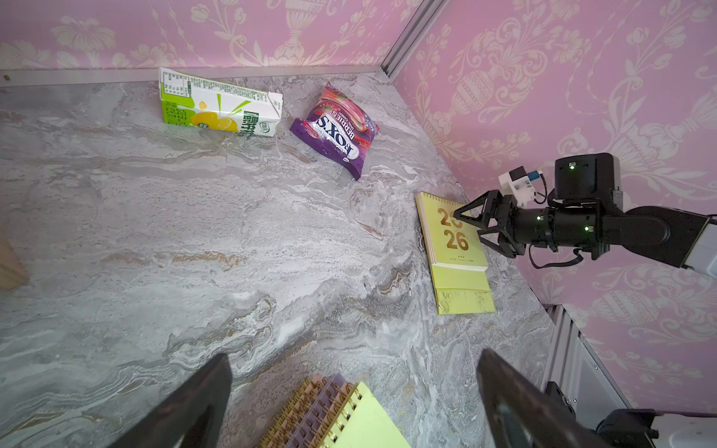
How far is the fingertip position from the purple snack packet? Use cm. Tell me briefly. About 36.6 cm.
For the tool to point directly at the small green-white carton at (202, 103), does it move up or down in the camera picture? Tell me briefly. Up, toward the small green-white carton.
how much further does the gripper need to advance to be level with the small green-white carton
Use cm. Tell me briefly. Still 26.3 cm.
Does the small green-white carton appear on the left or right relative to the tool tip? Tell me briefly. From what I can see, left.
